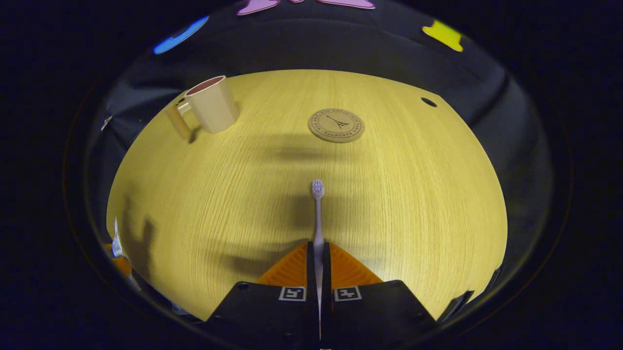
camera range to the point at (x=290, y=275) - 86 mm
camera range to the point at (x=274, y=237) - 157 mm
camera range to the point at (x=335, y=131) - 238 mm
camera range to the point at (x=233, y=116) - 244 mm
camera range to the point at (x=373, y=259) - 142 mm
